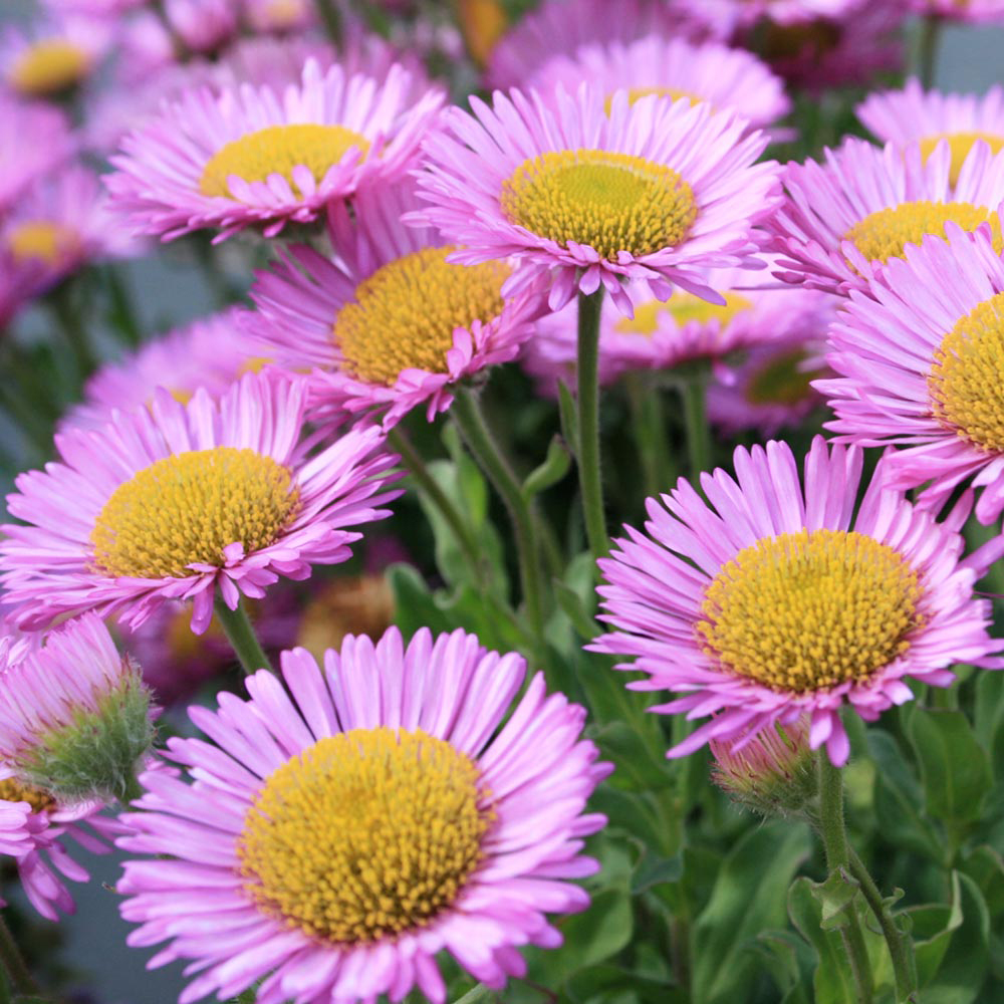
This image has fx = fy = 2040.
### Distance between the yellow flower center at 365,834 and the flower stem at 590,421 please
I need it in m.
~0.061 meters

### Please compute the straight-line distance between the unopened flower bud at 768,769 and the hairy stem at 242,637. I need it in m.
~0.059 meters

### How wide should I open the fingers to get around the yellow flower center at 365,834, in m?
~0.025 meters

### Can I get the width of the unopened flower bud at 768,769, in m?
~0.010 meters

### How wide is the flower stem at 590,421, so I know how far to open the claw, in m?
~0.002 meters

